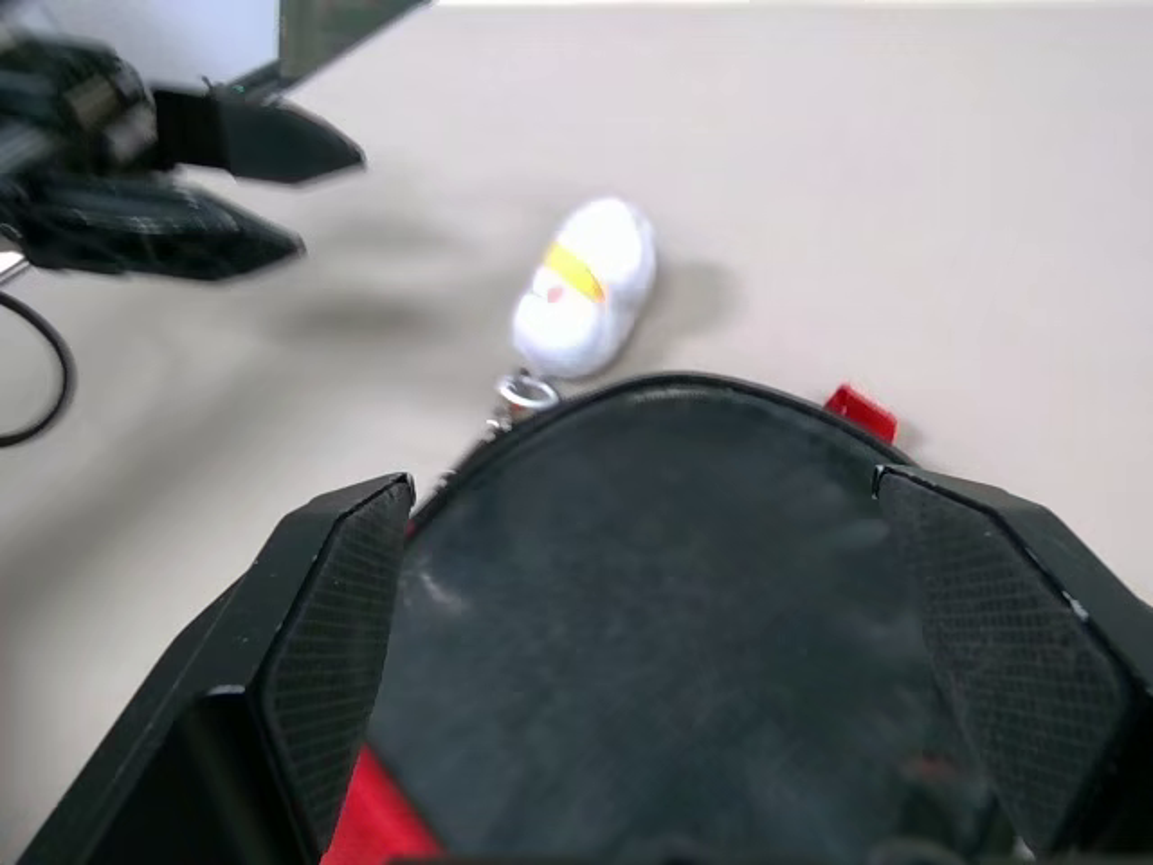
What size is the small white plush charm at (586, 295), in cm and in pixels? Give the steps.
Physical span ≈ 8.1 cm
Endpoints: (542, 375), (634, 210)
Apparent span = √((634 − 542)² + (375 − 210)²) = 189 px
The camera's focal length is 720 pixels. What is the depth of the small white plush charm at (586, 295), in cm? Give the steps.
Distance = focal length × physical span / apparent span = 720 × 8.1 / 189 = 30.9 cm
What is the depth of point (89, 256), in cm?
21.7
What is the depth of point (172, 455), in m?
0.318
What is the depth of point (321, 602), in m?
0.070
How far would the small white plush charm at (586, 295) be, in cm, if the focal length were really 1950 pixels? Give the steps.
Distance = focal length × physical span / apparent span = 1950 × 8.1 / 189 = 83.6 cm
